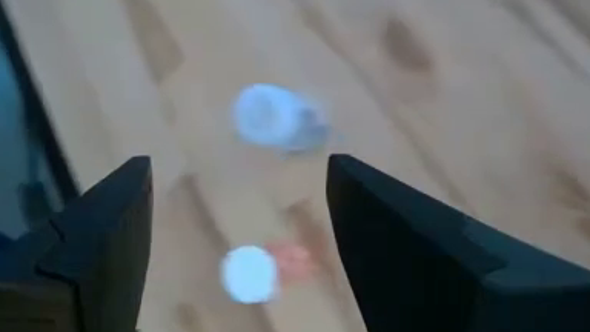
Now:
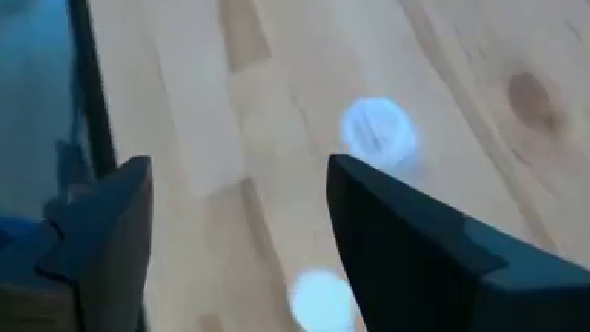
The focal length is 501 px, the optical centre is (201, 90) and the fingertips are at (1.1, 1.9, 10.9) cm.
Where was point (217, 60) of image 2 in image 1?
[141, 76]
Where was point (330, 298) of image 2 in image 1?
[256, 270]
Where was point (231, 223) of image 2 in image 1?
[185, 219]
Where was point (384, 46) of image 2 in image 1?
[277, 27]
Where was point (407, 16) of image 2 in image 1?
out of view
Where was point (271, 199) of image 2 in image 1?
[213, 190]
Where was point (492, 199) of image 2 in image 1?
[390, 145]
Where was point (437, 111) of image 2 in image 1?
[331, 76]
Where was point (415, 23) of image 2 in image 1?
[297, 0]
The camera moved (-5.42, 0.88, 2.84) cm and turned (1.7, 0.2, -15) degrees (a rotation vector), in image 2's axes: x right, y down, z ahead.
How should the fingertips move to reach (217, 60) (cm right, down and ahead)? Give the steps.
Match in image 1: (141, 76)
Lens distortion: small
Corrected for the turn = (141, 76) rotated by (-1.7, -0.2, 15) degrees = (143, 75)
Shift in x = 143 - 217 = -74 px
Pixels from centre = 143 - 201 = -58 px
Depth = (focal length * move right - pixels from centre * move ahead) / shift = (501 * (-5.42) - (-58) * 2.84) / (-74) = (-2715.42 - (-164.72)) / (-74) = -2550.7 / (-74) = 34.5 cm
Right of the camera = (x - centre x) * depth / focal length = (217 - 201) * 34.5 / 501 = 1.1 cm
Down from the camera = (y - centre y) * depth / focal length = (60 - 90) * 34.5 / 501 = -2.1 cm
Offset = (right, down, depth) - fingertips = (1.1, -2.1, 34.5) - (1.1, 1.9, 10.9) = (0.0, -4.0, 23.6) cm
If I closed now, would that point be between the fingertips? no
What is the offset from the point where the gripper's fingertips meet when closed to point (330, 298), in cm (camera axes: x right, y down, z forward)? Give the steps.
Match in image 1: (256, 270)
Lens distortion: small
Corrected for the turn = (256, 270) rotated by (-1.7, -0.2, 15) degrees = (204, 295)
Shift in x = 204 - 330 = -126 px
Pixels from centre = 204 - 201 = 3 px
Depth = (focal length * move right - pixels from centre * move ahead) / shift = (501 * (-5.42) - 3 * 2.84) / (-126) = (-2715.42 - 8.52) / (-126) = -2723.94 / (-126) = 21.6 cm
Right of the camera = (x - centre x) * depth / focal length = (330 - 201) * 21.6 / 501 = 5.6 cm
Down from the camera = (y - centre y) * depth / focal length = (298 - 90) * 21.6 / 501 = 9.0 cm
Offset = (right, down, depth) - fingertips = (5.6, 9.0, 21.6) - (1.1, 1.9, 10.9) = (4.5, 7.1, 10.7) cm
If I closed now, would that point be between the fingertips? no
